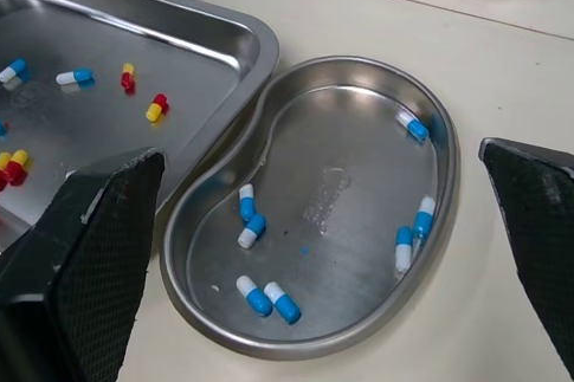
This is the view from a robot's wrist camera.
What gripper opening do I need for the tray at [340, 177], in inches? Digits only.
4.4
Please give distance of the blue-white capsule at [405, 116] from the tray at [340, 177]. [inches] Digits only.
2.1
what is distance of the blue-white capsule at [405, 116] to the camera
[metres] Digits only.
0.265
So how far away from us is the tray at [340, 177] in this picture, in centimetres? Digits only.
24.7
